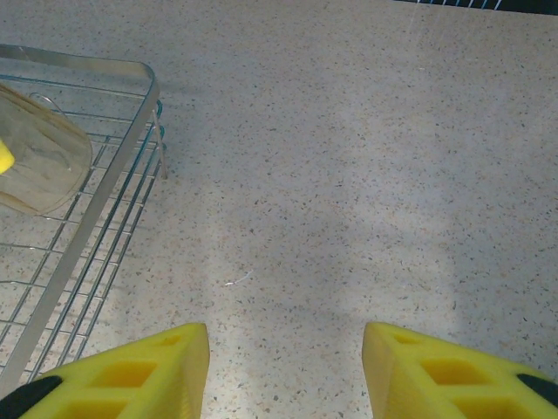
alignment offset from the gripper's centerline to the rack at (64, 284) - left 127 millimetres, down 52 millimetres
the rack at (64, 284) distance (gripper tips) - 164 millimetres
